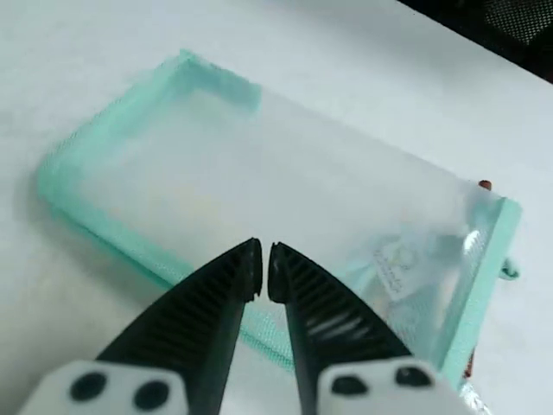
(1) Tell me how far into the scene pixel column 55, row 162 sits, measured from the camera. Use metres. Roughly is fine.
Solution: 0.21 m
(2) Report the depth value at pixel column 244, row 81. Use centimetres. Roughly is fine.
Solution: 29 cm
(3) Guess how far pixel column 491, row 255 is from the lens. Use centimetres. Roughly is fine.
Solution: 20 cm
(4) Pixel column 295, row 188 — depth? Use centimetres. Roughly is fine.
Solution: 25 cm
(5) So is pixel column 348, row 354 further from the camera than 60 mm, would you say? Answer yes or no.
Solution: yes
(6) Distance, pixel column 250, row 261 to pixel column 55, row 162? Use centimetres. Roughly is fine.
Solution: 14 cm
